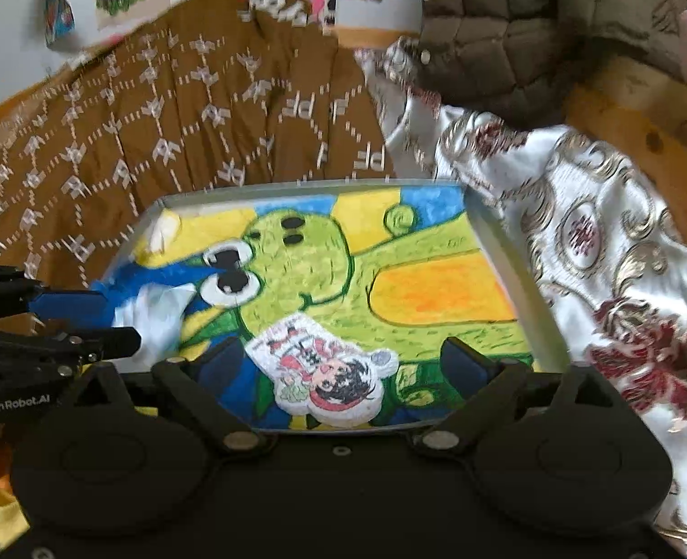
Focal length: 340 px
camera depth of the point at (158, 105) (cm) = 29.6
camera depth of the point at (158, 459) (cm) = 4.6
camera depth of the point at (199, 102) (cm) = 30.3
camera depth of the point at (361, 73) (cm) = 33.3
